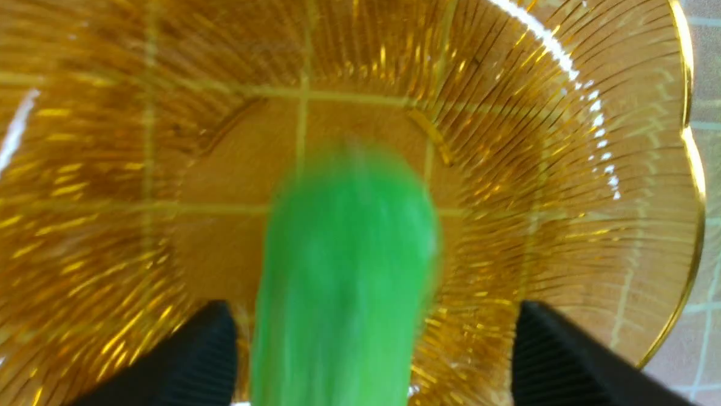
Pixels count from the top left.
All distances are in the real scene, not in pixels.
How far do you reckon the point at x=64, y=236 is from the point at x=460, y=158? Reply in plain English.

The distance of the point at x=64, y=236 from the point at x=460, y=158 is about 5.5in.

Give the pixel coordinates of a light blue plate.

No light blue plate in view, so I can't say.

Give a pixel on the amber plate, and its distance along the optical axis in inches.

x=519, y=130, 8.4in

